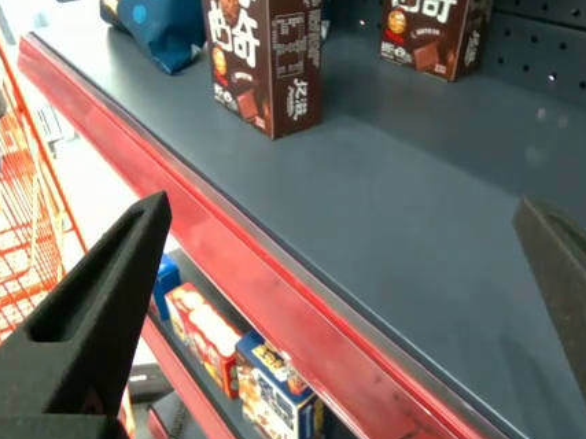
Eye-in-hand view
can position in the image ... can not found
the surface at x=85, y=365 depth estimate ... 0.078 m
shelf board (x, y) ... x=427, y=222
